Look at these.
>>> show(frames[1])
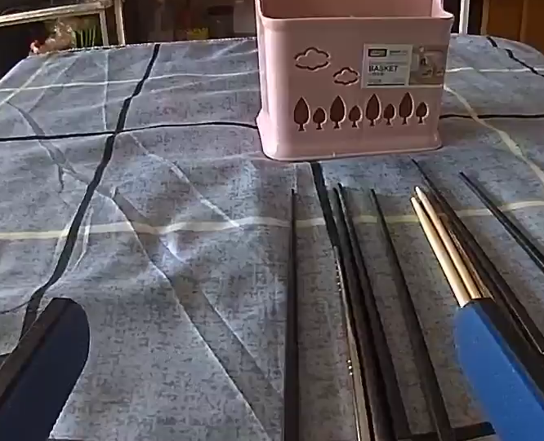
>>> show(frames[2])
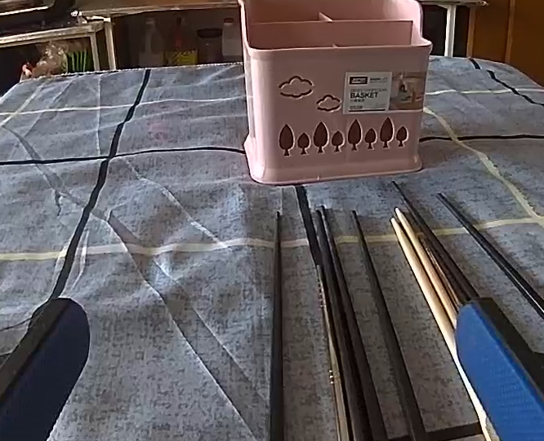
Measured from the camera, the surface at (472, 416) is 8 inches away.
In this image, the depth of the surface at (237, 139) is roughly 19 inches.
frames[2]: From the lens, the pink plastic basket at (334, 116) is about 15 inches away.
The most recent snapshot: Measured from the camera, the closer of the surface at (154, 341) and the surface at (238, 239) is the surface at (154, 341).
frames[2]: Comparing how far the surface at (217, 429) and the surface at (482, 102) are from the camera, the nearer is the surface at (217, 429).
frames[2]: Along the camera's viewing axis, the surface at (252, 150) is 17 inches out.
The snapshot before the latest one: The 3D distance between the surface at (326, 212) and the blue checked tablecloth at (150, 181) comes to 5 inches.
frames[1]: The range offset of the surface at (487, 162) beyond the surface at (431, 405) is 7 inches.
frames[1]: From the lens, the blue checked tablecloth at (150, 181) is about 14 inches away.
